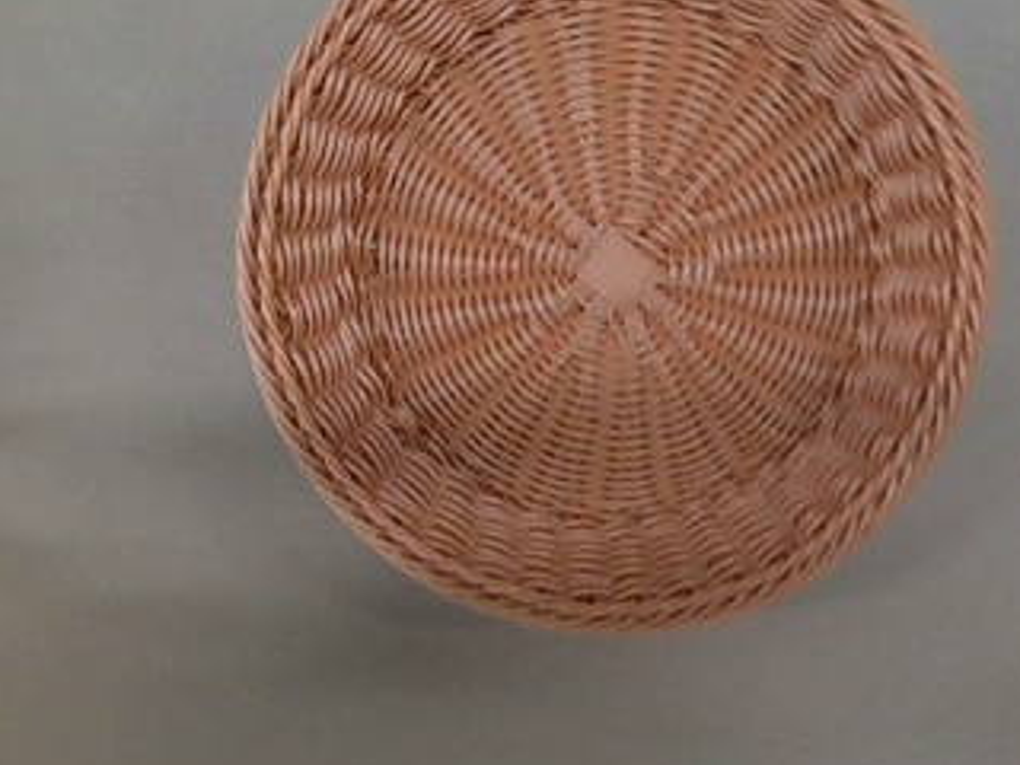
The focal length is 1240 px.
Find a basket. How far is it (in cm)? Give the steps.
Pixel: (613, 269)
Edges: (240, 253), (989, 253)
Size in the image = 989 - 240 = 749 px
True size ≈ 29.0 cm
Depth = focal length × true size / size in the image = 1240 × 29.0 / 749 = 48.0 cm
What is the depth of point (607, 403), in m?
0.538
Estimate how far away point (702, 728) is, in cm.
58.6
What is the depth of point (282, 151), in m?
0.476
